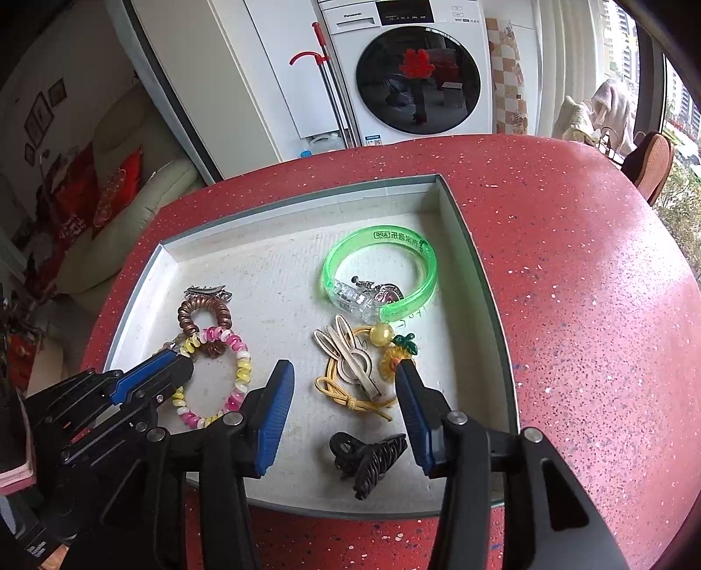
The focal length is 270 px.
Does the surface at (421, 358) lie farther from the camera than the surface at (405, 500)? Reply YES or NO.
YES
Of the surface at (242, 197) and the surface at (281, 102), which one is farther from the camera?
surface at (281, 102)
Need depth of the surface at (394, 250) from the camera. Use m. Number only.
0.192
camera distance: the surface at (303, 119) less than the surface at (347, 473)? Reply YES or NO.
NO
